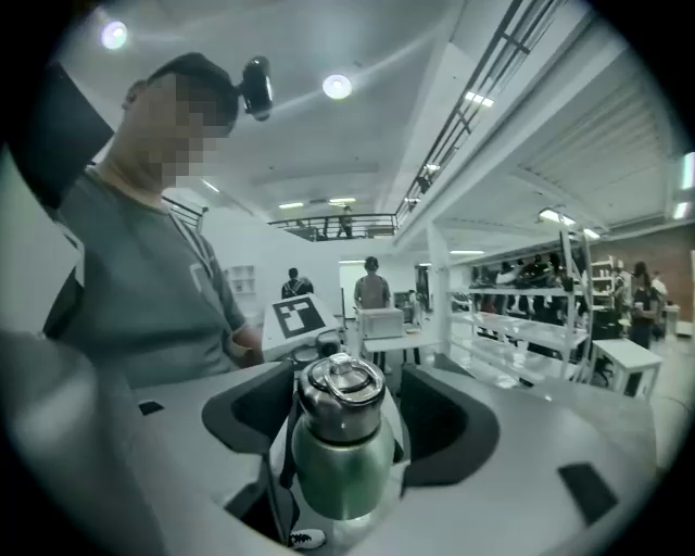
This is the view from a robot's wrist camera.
(1) In terms of distance from the camera, does pixel [350, 179] exceed pixel [324, 255]?
Solution: Yes.
(2) In terms of distance from the camera, does pixel [489, 339] exceed pixel [422, 226]?
Solution: No.
(3) In terms of distance from the camera, does pixel [395, 175] exceed pixel [238, 152]?
Solution: Yes.
(4) Give me the depth of pixel [290, 156]. Tell me briefly.
Solution: I'd estimate 4.02 meters.
